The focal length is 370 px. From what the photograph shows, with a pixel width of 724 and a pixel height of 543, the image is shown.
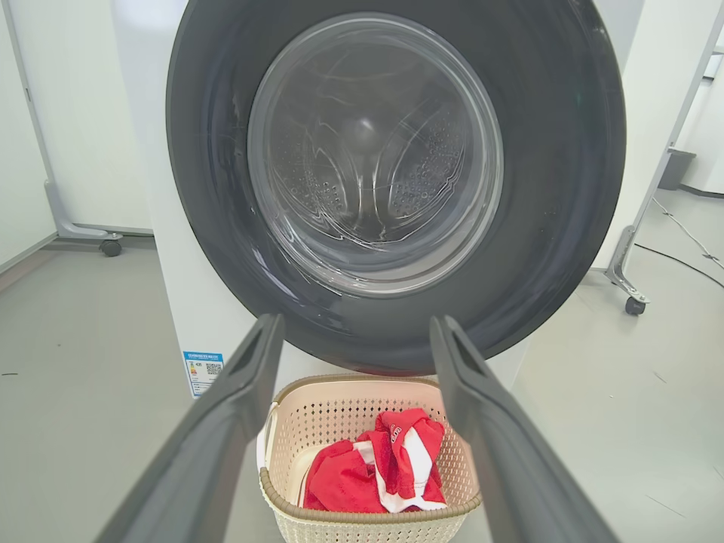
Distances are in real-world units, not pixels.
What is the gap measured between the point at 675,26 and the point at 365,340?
1112mm

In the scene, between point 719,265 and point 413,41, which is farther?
point 719,265

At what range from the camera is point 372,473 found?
0.509 meters

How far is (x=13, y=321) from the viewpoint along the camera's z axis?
0.893m

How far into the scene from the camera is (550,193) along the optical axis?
0.344 metres

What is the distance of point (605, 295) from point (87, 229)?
5.815 feet

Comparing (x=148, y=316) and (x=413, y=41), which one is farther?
(x=148, y=316)

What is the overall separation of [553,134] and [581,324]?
92.0 cm

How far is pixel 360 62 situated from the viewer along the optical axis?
1.474ft

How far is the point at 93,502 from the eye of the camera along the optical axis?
0.518 metres

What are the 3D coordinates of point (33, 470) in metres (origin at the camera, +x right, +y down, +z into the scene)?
(-0.525, 0.317, 0.554)

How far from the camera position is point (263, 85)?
17.97 inches

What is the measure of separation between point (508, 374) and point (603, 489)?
0.813 ft

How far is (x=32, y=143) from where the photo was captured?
1.067 m

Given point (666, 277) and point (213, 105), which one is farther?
point (666, 277)

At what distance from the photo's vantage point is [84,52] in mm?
984

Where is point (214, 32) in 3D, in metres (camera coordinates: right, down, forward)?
(-0.161, -0.262, 0.412)

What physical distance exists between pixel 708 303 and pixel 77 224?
217.8 centimetres

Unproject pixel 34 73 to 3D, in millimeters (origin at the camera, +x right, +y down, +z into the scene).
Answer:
(-907, -550, 1007)

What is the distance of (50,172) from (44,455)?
3.084 feet

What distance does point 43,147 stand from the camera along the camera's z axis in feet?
3.620

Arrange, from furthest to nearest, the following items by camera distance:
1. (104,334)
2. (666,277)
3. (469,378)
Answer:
(666,277), (104,334), (469,378)

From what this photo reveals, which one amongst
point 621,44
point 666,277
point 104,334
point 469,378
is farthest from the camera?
point 666,277
